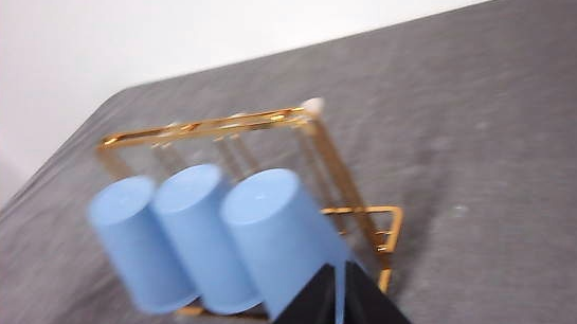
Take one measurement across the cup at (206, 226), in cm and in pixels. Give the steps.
Actual size: about 12.5 cm
Opposite edges: (179, 171), (247, 308)
Size in the image = sqrt((247 - 179)^2 + (308 - 171)^2) = 153 px
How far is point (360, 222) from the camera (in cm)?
38.6
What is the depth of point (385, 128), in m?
0.564
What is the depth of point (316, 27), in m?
0.799
